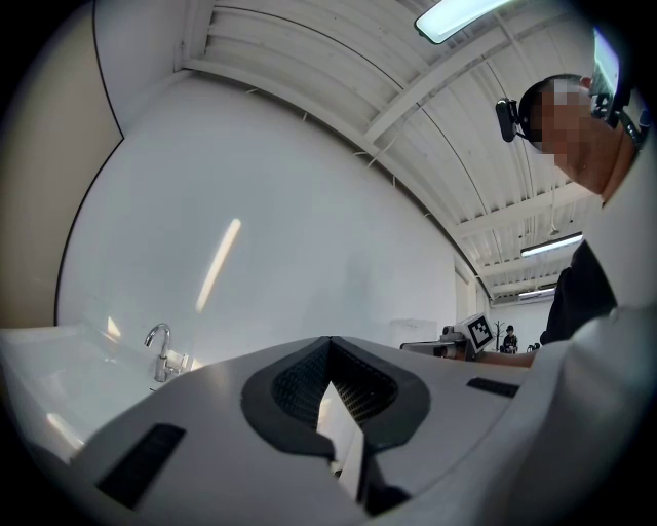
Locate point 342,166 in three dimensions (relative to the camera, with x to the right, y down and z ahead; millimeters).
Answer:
(116, -812, 1206)

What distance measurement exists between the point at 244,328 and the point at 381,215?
130.4 centimetres

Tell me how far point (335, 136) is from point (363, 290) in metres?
1.465

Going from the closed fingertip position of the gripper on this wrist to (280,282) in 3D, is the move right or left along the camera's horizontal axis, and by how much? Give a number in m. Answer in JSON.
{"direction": "left", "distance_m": 0.248}

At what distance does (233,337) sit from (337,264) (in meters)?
0.676

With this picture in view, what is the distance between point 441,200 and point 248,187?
2.213 metres

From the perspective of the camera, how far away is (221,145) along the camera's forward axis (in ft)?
2.319

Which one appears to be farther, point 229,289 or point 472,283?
point 472,283

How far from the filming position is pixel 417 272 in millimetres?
1412

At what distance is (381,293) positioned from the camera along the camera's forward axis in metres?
1.086

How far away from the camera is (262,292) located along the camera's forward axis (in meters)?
0.696

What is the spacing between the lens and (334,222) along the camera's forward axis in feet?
3.323

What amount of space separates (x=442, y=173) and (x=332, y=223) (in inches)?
60.37

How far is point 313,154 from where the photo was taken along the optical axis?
1.072m

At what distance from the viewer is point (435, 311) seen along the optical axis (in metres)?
1.480

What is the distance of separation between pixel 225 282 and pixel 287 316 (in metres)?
0.339

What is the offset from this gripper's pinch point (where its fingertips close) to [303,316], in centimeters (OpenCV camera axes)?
(-14.0, 23.3, 65.9)

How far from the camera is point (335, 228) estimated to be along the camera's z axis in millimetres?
1003

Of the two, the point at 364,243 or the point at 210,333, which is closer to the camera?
the point at 210,333

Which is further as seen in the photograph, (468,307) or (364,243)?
(468,307)

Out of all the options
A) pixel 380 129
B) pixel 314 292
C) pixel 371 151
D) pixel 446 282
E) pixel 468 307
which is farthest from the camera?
pixel 468 307

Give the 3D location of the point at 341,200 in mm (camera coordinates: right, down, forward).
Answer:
(92, -448, 1096)

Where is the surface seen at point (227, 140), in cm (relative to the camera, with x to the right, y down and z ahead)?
(-64.7, -77.5, 73.2)

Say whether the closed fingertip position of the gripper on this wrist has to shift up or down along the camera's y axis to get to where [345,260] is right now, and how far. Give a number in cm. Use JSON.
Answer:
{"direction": "up", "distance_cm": 6.0}

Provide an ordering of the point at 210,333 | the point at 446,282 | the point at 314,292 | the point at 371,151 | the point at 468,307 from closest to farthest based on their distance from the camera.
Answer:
the point at 210,333 → the point at 314,292 → the point at 371,151 → the point at 446,282 → the point at 468,307

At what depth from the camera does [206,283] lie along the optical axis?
57.5cm

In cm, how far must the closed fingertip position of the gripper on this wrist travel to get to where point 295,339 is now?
71.6
